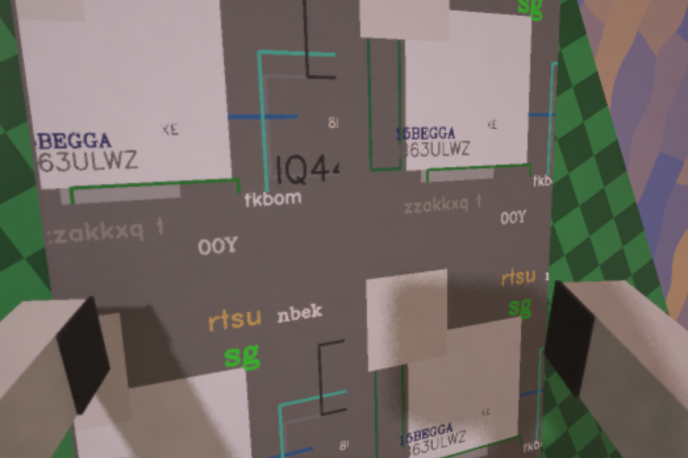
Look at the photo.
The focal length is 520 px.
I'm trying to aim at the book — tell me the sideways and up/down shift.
Left by 0.8 cm and up by 0.8 cm
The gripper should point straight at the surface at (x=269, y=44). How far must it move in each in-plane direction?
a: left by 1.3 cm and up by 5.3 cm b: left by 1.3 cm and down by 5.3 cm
a
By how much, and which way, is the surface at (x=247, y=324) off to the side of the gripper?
Left by 2.0 cm
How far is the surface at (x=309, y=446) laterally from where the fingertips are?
Left by 0.4 cm
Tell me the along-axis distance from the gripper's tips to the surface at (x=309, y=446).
2.1 cm
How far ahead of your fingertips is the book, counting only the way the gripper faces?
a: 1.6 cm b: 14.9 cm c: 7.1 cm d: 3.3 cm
d
